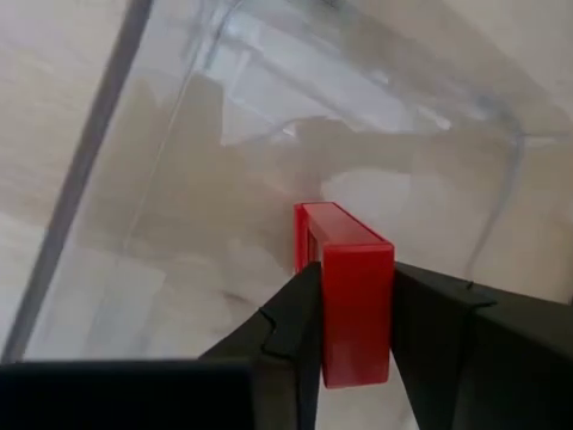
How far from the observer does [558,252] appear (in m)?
0.194

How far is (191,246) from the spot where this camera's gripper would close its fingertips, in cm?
6.4

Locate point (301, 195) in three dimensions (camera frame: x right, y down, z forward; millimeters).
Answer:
(6, -8, 148)

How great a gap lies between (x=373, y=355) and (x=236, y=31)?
4.24 inches

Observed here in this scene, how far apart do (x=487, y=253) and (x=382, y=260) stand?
0.125 m

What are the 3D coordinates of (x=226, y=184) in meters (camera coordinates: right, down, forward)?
(-0.021, -0.011, 0.140)

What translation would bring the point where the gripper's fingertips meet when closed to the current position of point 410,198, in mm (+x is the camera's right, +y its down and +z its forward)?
(32, -25, 54)

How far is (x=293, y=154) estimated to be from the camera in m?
0.144

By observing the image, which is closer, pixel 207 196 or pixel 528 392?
pixel 528 392

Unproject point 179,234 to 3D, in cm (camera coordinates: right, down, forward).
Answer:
(-3.7, 0.7, 14.0)

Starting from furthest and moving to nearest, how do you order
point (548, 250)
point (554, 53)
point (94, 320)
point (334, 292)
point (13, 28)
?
point (548, 250)
point (554, 53)
point (94, 320)
point (13, 28)
point (334, 292)

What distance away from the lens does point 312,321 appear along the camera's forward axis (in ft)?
0.241

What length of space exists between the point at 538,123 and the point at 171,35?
16.2cm

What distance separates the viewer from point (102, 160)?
0.129 m

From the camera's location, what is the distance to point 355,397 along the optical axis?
17.9 centimetres

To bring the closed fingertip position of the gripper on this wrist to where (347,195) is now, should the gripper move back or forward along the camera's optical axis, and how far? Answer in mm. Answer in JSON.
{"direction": "forward", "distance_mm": 46}

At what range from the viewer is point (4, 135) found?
4.75 inches

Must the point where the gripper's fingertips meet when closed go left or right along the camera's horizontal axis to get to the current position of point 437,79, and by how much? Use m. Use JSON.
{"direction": "right", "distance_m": 0.041}

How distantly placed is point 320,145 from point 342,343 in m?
0.082

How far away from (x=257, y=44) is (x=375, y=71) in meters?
0.045

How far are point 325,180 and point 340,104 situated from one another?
0.096 ft

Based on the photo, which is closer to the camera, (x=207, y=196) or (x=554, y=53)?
(x=207, y=196)

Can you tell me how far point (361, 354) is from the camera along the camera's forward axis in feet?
0.281

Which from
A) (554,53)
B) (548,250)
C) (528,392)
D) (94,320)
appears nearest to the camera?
(528,392)

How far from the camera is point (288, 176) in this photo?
0.145 meters

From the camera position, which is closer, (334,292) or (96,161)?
(334,292)

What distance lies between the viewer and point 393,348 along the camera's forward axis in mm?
91
